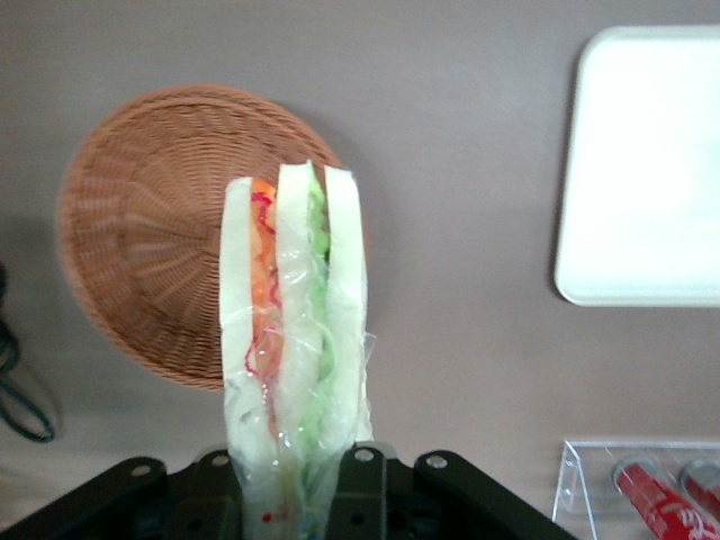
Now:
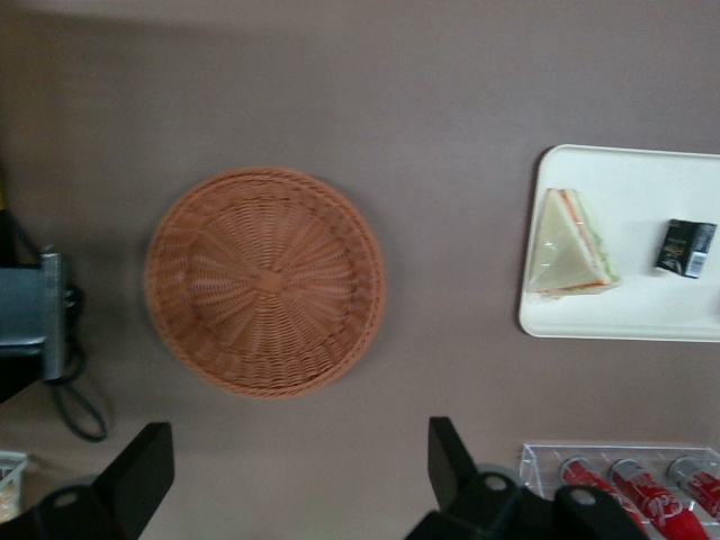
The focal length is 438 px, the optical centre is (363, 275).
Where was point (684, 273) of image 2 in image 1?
out of view
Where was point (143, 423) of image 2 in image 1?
[95, 420]
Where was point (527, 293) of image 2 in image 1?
[564, 246]
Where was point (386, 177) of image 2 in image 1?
[366, 96]
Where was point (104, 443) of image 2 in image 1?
[51, 445]
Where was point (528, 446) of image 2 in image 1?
[570, 443]
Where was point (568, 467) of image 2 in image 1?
[625, 471]
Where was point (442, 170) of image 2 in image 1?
[442, 81]
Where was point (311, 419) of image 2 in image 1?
hidden
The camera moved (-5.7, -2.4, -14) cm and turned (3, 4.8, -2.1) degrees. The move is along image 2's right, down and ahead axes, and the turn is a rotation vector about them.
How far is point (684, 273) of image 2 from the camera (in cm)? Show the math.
Match in image 1: out of view, so can't triangulate
Depth by eye ≈ 57.2 cm
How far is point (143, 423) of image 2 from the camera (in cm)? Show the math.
Match in image 1: (95, 420)
Lens distortion: small
Without the rotation = (95, 420) rotated by (-3, -4.8, 2.1) degrees = (30, 444)
Shift in x = 30 - 143 = -113 px
Pixels from centre = 30 - 363 = -333 px
Depth = (focal length · move right - pixels from centre · move ahead) / shift = (438 · (-5.7) - (-333) · (-14)) / (-113) = (-2496.6 - 4662) / (-113) = -7158.6 / (-113) = 63.4 cm
